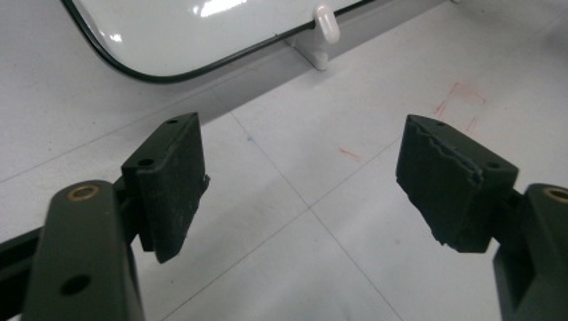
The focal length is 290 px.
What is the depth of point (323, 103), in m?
0.183
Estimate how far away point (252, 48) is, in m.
0.153
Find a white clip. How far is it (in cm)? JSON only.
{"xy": [308, 43], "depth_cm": 18.7}
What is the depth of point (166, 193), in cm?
7.2
